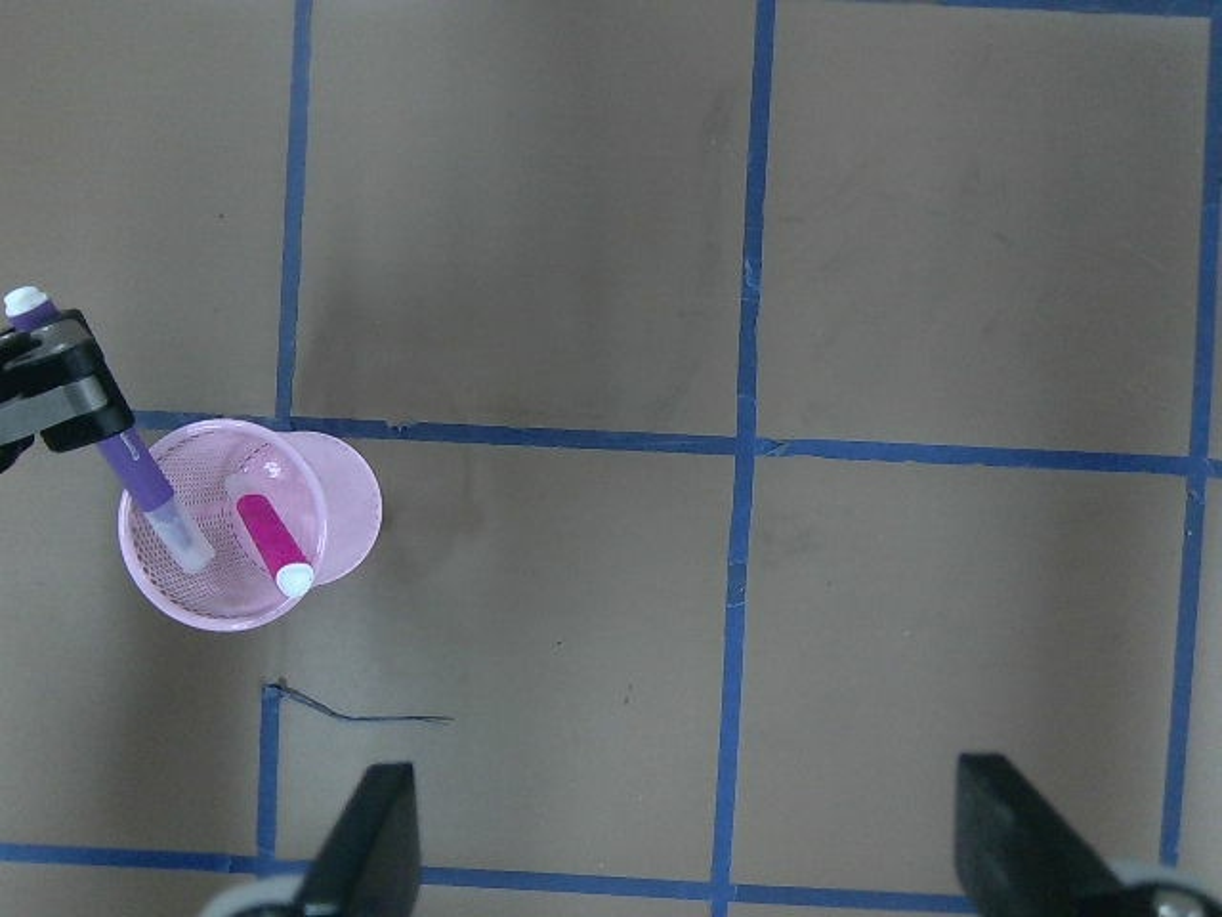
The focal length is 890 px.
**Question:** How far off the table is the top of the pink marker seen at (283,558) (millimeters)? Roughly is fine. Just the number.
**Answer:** 116

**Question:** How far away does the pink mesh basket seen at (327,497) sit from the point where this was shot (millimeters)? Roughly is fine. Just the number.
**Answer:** 397

